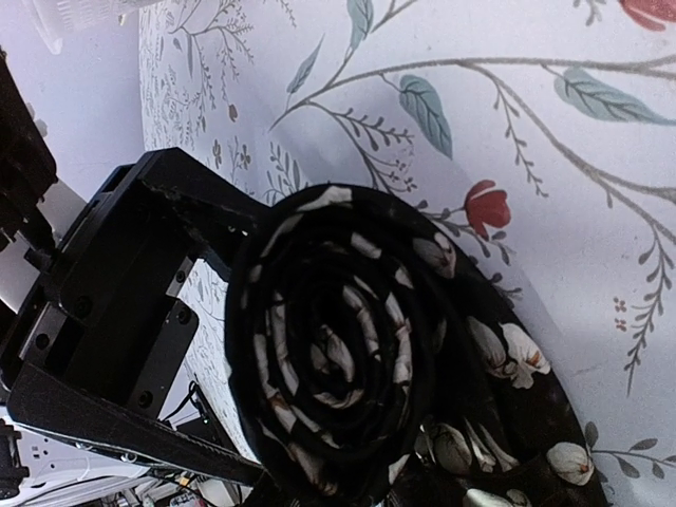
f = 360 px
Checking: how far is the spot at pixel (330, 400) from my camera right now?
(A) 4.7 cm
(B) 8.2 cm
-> B
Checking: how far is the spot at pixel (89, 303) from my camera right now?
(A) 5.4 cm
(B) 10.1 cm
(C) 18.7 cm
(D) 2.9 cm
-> B
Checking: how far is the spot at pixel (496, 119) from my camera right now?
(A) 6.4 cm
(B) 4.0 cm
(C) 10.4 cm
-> A
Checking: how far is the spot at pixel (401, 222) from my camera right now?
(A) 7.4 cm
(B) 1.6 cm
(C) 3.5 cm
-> A
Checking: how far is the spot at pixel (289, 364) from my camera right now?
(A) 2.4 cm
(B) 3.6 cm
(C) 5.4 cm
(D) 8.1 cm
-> D
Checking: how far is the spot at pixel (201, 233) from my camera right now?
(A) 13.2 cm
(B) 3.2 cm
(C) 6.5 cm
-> A
